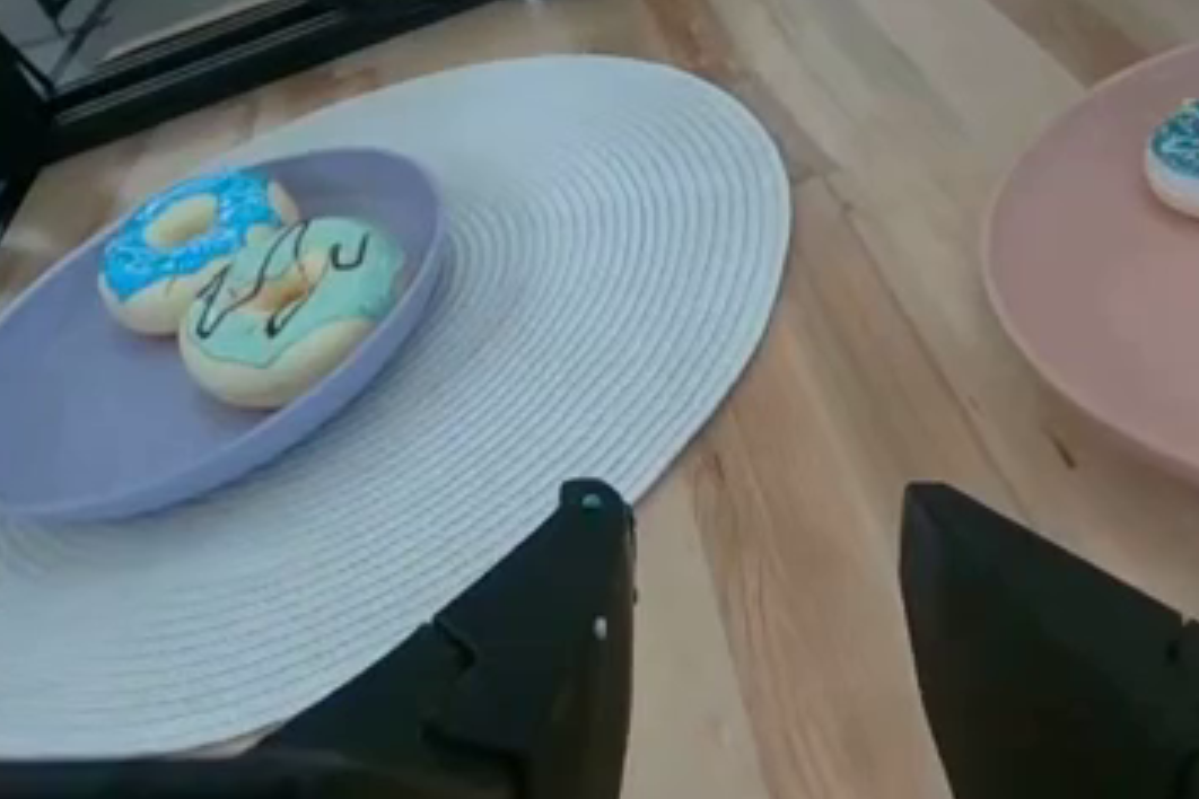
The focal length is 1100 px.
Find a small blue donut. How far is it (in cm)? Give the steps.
Position in the image: (191, 228)
Opposite edges: (113, 308), (258, 175)
Size in pixels = √((258 − 113)² + (308 − 175)²) = 197 px
Real size ≈ 7.5 cm
Distance from the camera = focal length × real size ÷ size in pixels = 1100 × 7.5 ÷ 197 = 41.9 cm
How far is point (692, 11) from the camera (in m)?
0.54
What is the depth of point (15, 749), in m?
0.29
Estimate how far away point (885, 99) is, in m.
0.42
